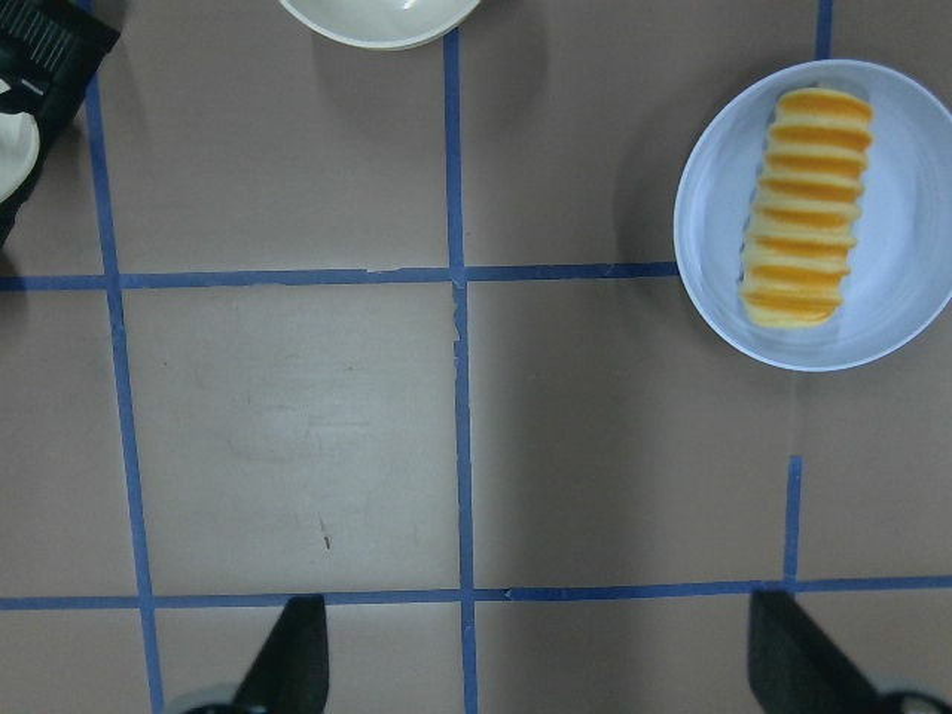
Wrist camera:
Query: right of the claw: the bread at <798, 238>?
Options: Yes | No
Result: Yes
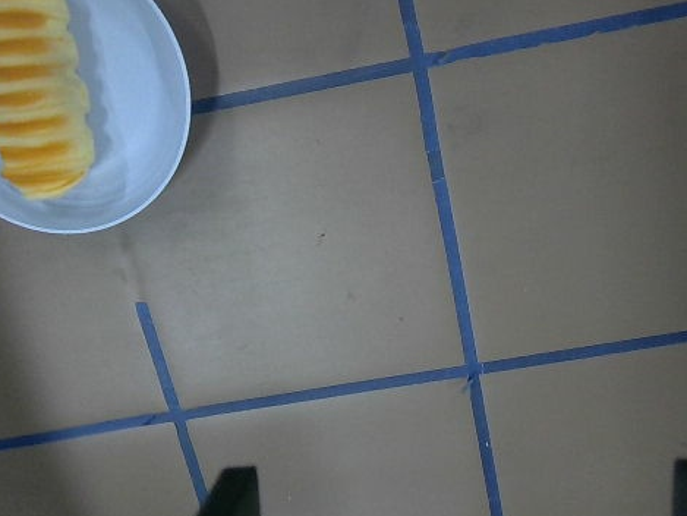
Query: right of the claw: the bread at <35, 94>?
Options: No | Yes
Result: No
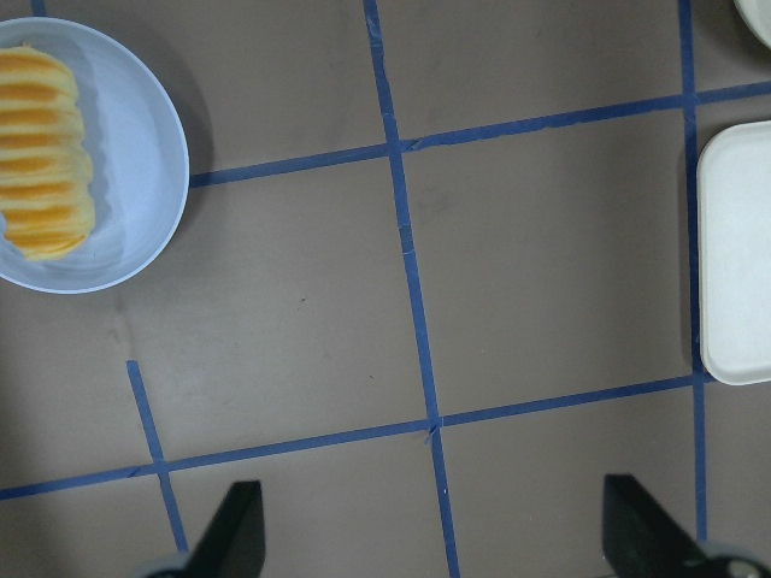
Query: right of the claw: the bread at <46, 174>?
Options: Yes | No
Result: No
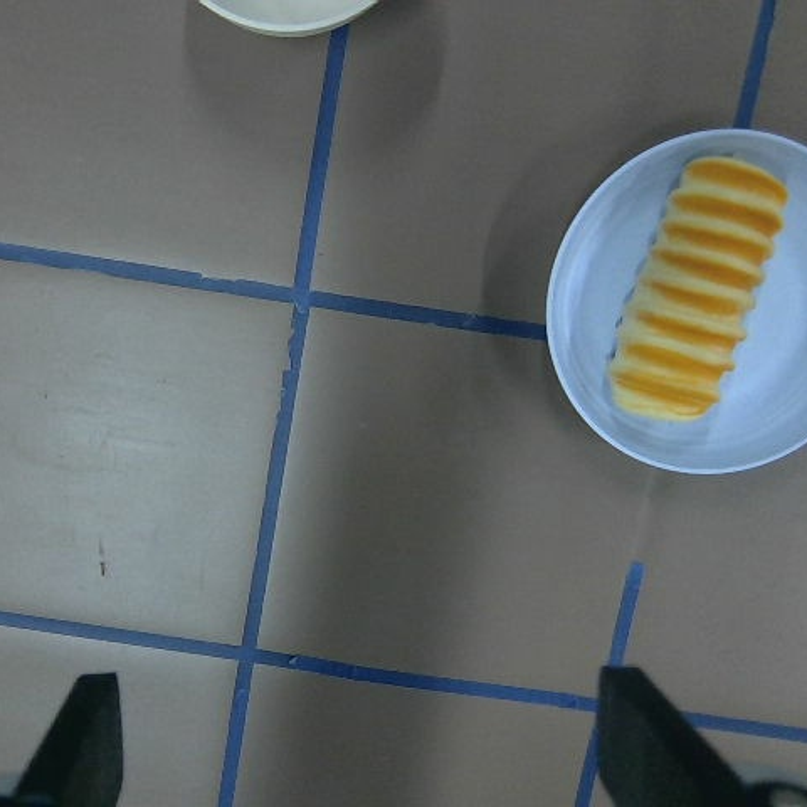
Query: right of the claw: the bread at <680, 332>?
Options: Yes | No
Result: Yes
